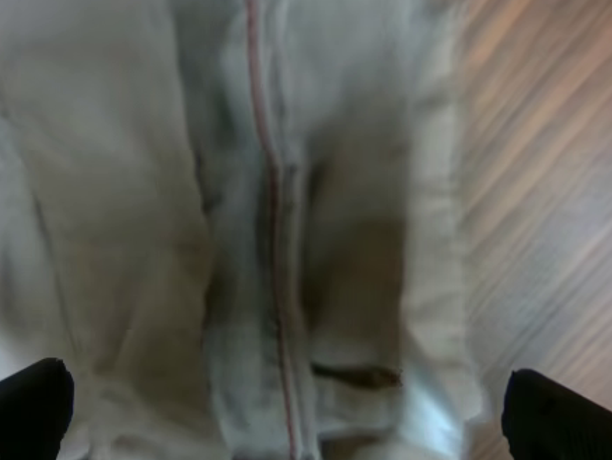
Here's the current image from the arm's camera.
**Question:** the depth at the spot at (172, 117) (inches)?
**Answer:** ~4.8 in.

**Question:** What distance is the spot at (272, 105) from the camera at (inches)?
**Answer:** ~4.6 in.

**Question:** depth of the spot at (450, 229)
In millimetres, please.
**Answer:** ~138 mm.

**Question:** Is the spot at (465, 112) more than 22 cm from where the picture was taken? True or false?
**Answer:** False.

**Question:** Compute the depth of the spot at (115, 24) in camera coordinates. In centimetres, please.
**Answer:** ~11.4 cm.

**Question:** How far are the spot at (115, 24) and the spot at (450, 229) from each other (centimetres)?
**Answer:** ~10.9 cm.

